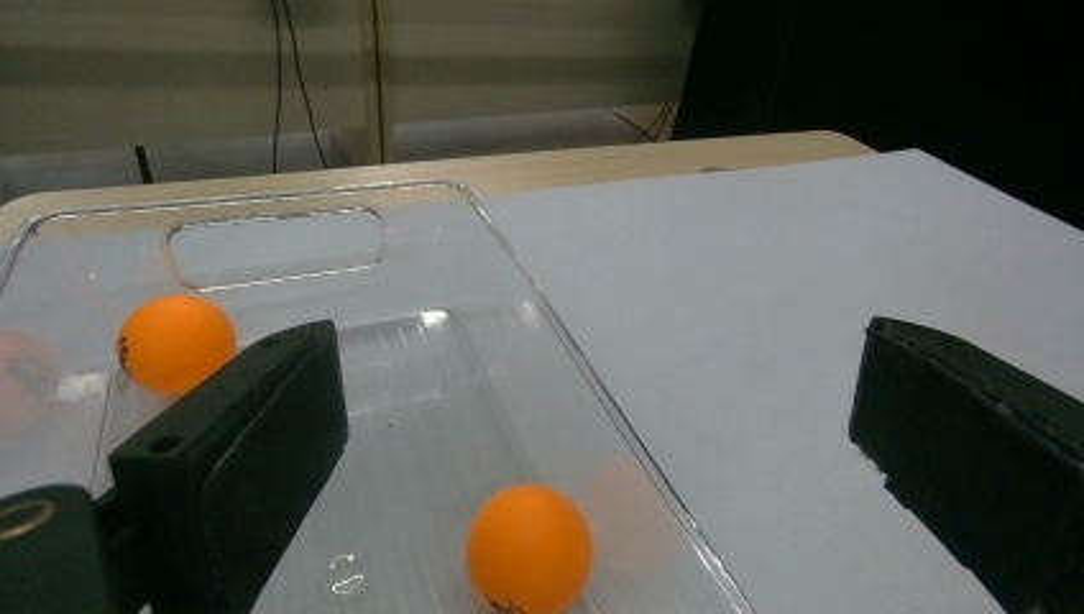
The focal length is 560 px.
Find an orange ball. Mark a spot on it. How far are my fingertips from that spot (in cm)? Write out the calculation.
Where the fingertips would meet: at (589, 344), depth ≈ 11.4 cm
Orange ball: at (527, 538), depth ≈ 16.7 cm
Forward = object depth - fingertip depth = 16.7 - 11.4 = 5.3 cm
Right of the fingertips ≈ -1.4 cm
Down from the fingertips ≈ 6.2 cm
Total distance = √(forward² + right² + down²) = √(5.3² + (-1.4)² + 6.2²) = 8.3 cm
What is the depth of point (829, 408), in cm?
28.3
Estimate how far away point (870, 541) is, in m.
0.228
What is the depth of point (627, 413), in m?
0.263
